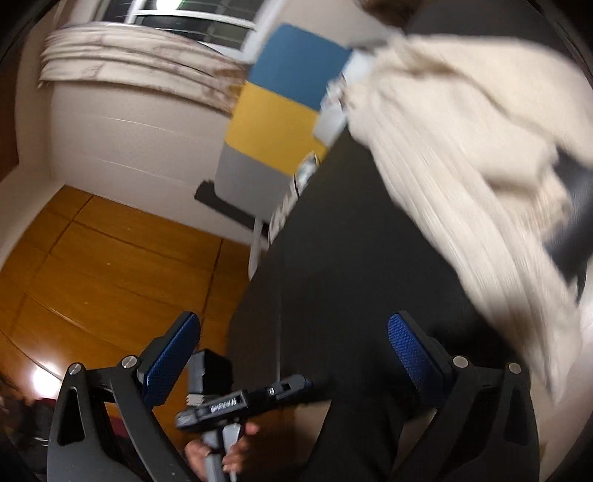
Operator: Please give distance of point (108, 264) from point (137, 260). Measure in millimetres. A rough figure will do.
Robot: Looks like 241 millimetres.
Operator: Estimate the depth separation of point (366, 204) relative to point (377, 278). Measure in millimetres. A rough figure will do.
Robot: It's 64 millimetres farther away.
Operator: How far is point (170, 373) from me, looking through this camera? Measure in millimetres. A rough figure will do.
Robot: The camera is 73 millimetres from point (170, 373).
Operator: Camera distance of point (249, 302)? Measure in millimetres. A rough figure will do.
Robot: Depth: 883 millimetres.
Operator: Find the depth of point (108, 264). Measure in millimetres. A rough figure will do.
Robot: Estimated at 1262 millimetres.
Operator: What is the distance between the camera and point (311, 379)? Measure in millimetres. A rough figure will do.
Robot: Its depth is about 315 millimetres.
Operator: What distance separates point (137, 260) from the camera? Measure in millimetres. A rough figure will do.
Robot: The camera is 1402 millimetres from point (137, 260).
